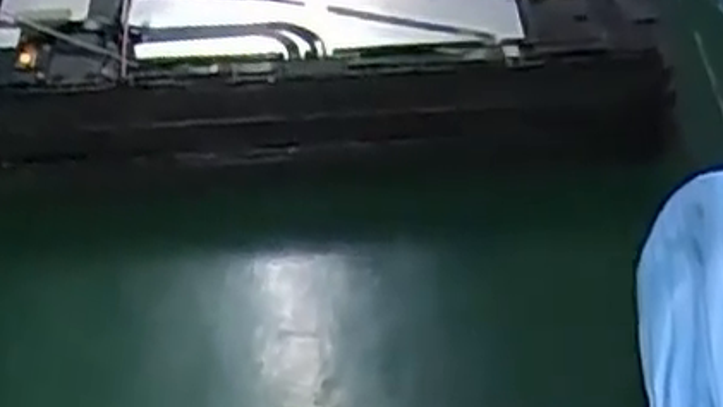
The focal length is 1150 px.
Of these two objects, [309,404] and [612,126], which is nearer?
[309,404]

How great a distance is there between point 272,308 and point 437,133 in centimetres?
8.2

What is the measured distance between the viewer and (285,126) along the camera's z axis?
0.384 m

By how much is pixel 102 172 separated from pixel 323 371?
0.107m

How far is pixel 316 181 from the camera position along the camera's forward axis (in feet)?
1.306

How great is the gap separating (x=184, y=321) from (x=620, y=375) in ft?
0.458

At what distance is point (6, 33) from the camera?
390 millimetres

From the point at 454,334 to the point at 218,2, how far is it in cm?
14.6

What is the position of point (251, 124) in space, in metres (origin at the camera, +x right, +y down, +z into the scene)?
(-0.037, -0.026, 0.382)

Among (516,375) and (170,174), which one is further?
(170,174)

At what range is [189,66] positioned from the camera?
378 mm

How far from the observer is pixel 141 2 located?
1.375 ft

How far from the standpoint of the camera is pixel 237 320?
0.371 metres

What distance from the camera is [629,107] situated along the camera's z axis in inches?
15.28

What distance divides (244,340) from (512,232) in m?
0.107

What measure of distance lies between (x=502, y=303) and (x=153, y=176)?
0.126 metres

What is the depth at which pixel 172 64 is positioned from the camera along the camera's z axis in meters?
0.379

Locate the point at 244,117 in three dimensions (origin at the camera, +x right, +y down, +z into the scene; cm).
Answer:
(-3.9, -2.9, 38.0)

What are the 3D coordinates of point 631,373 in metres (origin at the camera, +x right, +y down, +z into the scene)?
(0.079, 0.050, 0.340)

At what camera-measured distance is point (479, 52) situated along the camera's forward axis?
0.377 meters

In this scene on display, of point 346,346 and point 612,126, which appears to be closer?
point 346,346
